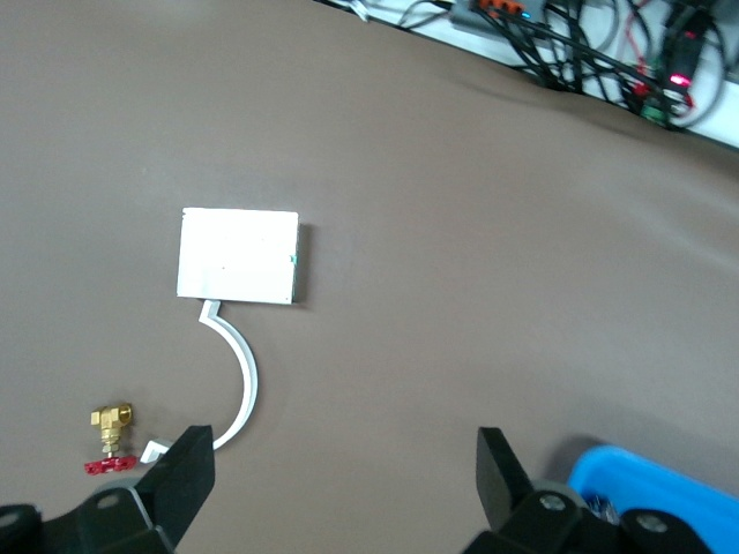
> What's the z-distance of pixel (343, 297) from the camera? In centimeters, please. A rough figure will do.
51
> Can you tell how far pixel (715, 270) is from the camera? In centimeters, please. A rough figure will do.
48
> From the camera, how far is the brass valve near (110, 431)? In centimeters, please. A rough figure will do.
51
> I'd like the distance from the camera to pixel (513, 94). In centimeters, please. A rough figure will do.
50
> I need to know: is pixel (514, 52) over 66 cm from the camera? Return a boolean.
False
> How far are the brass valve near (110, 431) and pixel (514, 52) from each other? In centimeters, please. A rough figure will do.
63
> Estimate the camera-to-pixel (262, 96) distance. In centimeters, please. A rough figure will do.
53
